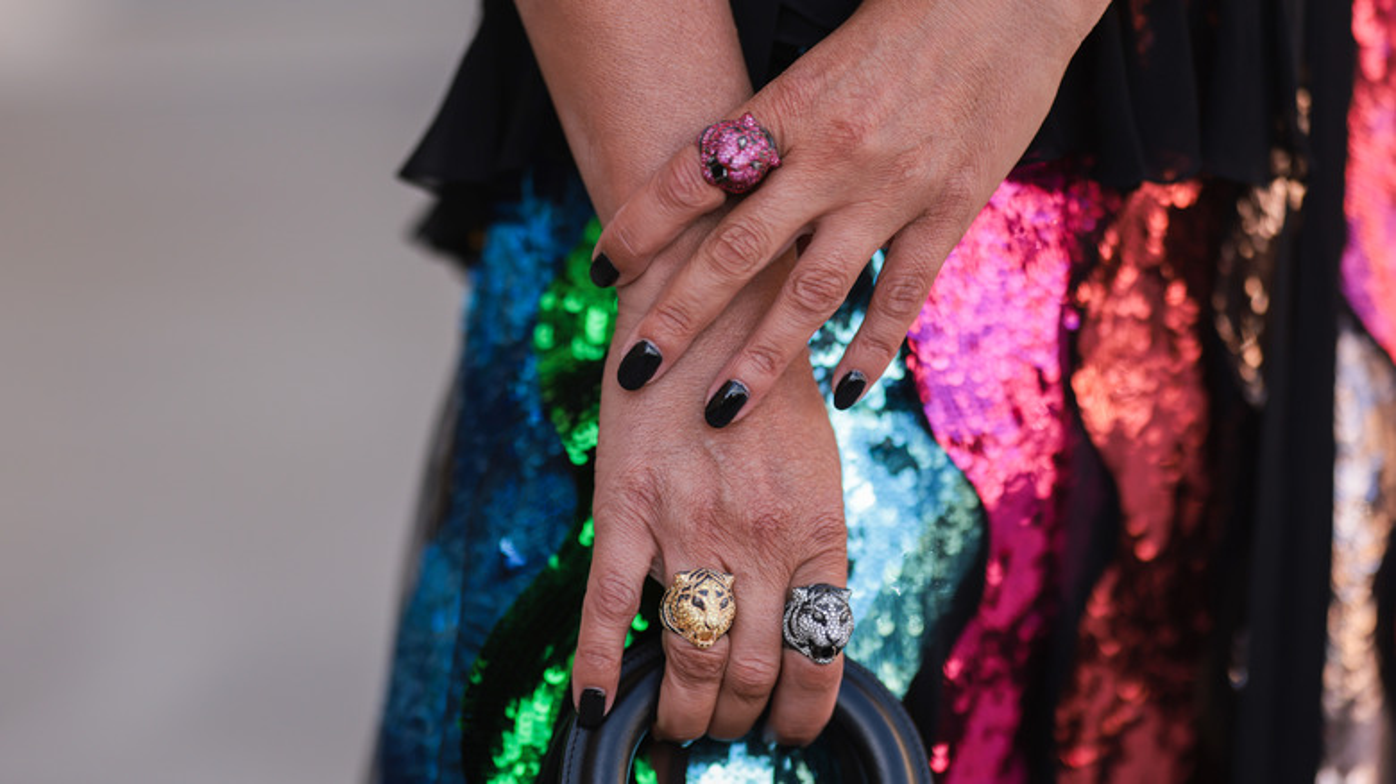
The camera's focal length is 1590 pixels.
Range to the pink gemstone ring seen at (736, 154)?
46.3 cm

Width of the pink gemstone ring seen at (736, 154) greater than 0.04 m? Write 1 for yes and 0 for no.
0

